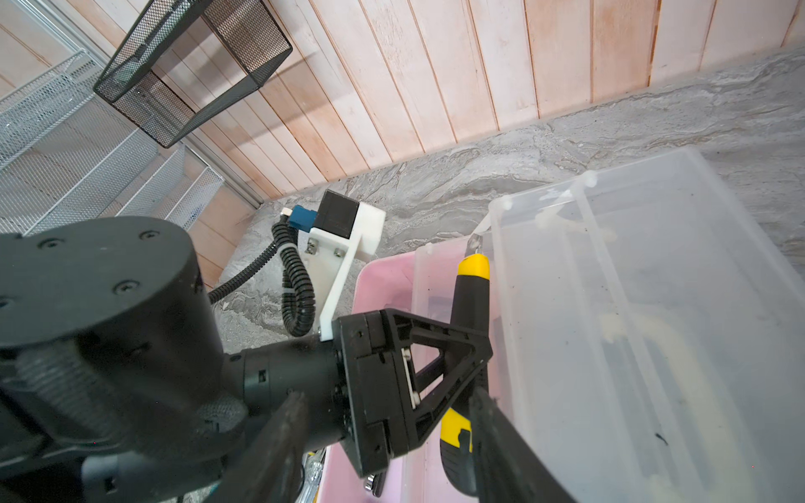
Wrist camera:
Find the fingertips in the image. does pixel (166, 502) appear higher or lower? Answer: Lower
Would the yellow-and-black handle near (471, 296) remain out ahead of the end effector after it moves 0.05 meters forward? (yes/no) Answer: Yes
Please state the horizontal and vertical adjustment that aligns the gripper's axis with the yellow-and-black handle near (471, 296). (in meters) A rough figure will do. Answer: right: 0.07, then down: 0.03
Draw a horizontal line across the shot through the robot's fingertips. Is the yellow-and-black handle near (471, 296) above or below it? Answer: Above
